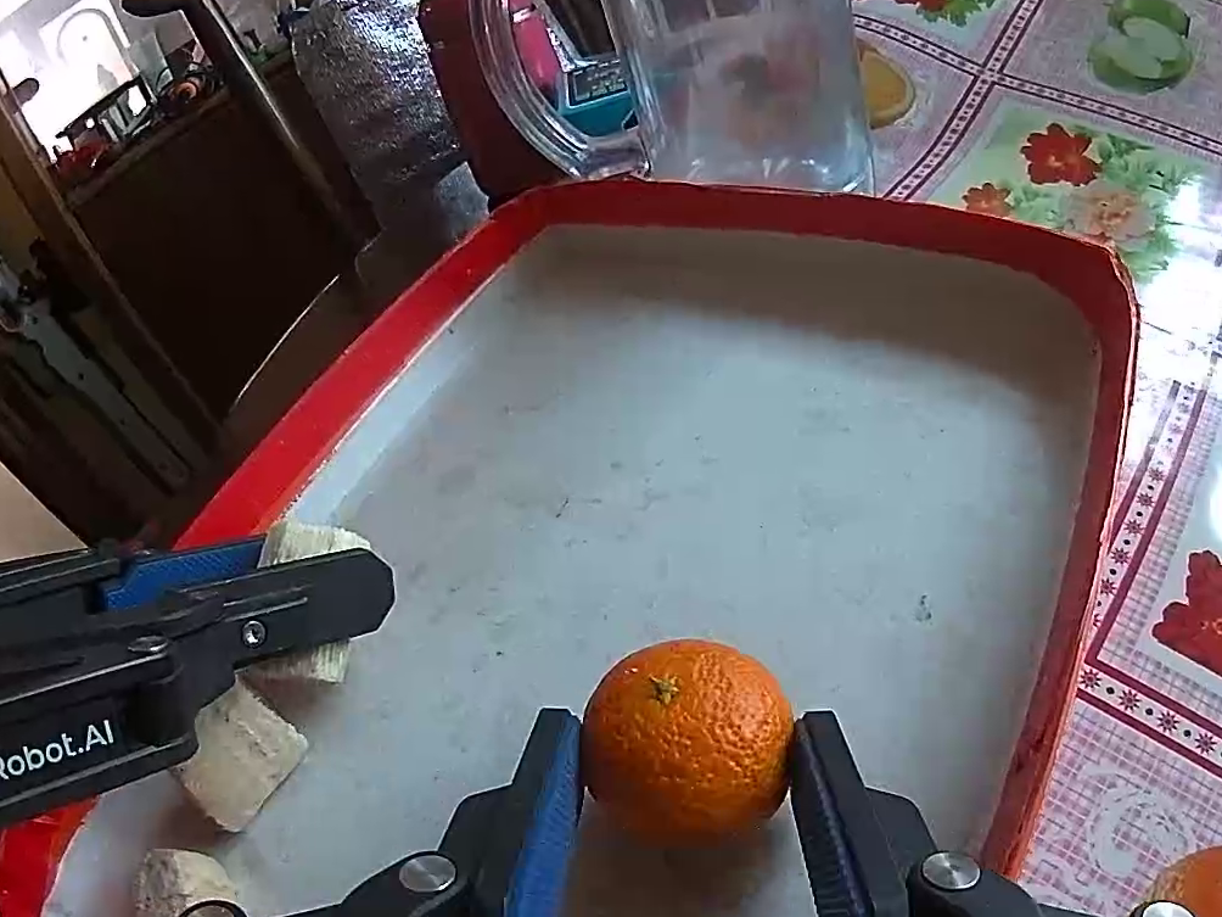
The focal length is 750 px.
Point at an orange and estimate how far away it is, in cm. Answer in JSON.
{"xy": [685, 730], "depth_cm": 11.0}
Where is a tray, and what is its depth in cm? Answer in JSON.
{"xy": [828, 439], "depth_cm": 18.2}
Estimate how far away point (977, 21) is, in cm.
27.2
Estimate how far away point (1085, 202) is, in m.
0.225
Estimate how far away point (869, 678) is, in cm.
14.3
